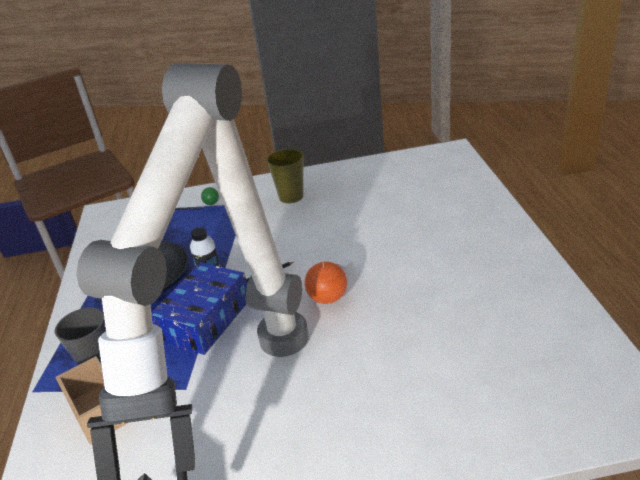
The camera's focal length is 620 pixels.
[INFO] the cup at column 288, row 174 tip-to-tip length: 0.12 meters
[INFO] distance camera to the bottle at column 203, row 248: 1.21 meters
[INFO] distance between the cup at column 288, row 174 and the bottle at column 203, row 248: 0.29 meters
[INFO] the cup at column 288, row 174 grip opening: 0.07 meters
[INFO] the box at column 201, row 307 width estimate: 0.11 meters
[INFO] the box at column 201, row 307 depth estimate: 1.08 meters
